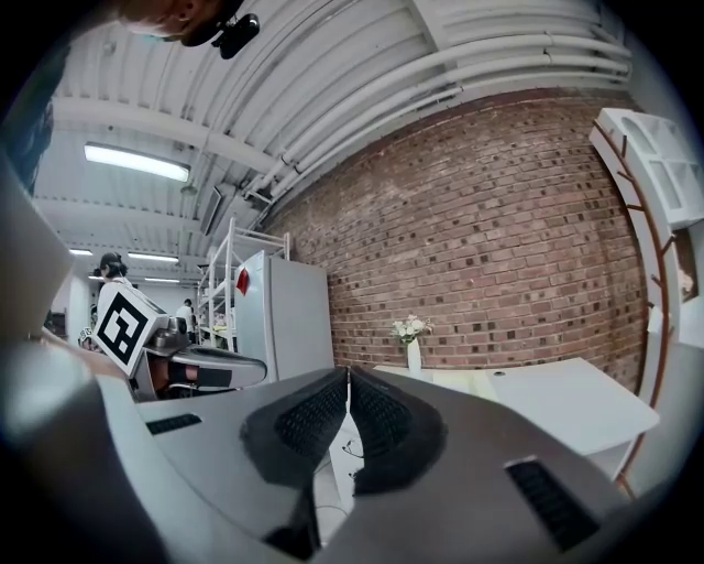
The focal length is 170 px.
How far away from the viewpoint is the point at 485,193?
72.5cm

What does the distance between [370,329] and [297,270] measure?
0.638m

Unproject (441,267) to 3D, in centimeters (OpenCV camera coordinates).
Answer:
(51.6, -9.7, 87.8)

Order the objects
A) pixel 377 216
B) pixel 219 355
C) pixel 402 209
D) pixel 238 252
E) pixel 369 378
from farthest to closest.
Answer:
pixel 238 252 > pixel 377 216 > pixel 402 209 > pixel 219 355 > pixel 369 378

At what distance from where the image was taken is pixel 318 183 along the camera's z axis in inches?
62.05

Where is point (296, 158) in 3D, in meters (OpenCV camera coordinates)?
(-0.524, -1.209, 1.330)

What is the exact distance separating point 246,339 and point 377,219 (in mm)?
1219

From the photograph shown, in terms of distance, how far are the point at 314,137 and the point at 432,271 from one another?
4.453ft

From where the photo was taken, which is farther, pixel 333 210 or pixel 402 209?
pixel 333 210

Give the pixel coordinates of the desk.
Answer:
(562, 402)

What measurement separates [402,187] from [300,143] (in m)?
0.913

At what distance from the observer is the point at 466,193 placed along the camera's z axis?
790 millimetres

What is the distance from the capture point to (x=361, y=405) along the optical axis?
0.290 ft

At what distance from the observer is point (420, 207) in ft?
3.149

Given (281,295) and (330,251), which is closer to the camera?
(281,295)

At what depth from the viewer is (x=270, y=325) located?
84.7 cm

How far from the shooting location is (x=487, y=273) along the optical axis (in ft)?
2.390

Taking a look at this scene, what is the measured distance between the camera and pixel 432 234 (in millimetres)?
914
